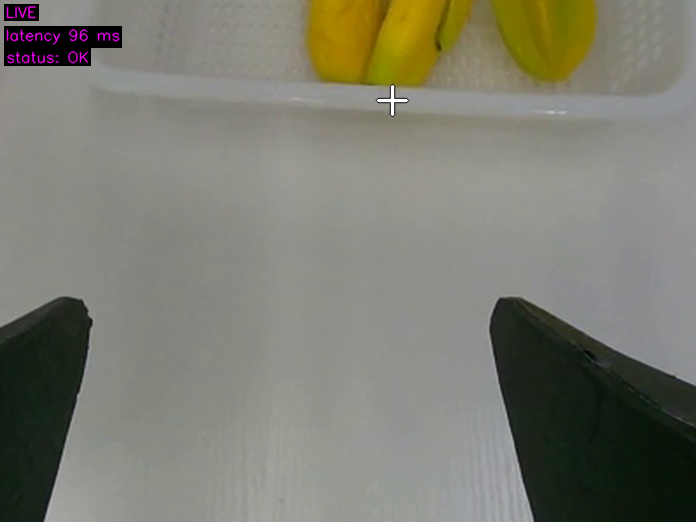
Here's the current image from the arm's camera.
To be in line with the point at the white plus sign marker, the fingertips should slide 49 millimeters right.
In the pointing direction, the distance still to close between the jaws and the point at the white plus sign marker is 189 millimeters.
